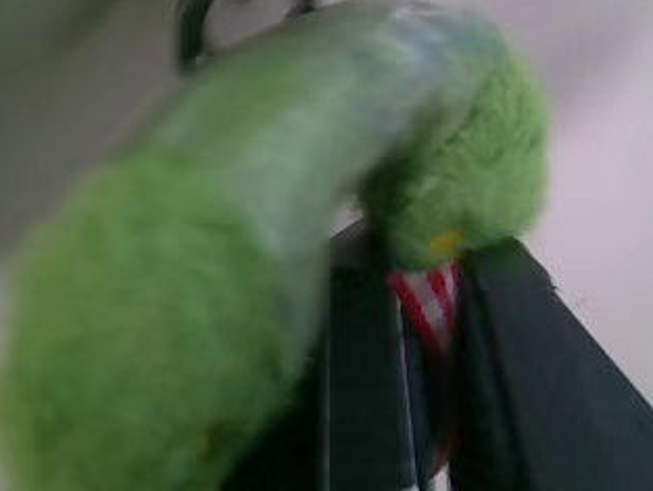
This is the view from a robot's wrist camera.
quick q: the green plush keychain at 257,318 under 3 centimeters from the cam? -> nope
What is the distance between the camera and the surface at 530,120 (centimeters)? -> About 8.0 centimeters.
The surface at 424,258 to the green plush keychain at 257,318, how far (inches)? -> roughly 0.8 inches
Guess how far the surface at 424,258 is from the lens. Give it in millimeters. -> 76 millimeters or so.
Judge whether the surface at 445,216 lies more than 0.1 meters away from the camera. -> nope
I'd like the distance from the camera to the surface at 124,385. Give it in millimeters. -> Its depth is about 57 millimeters.
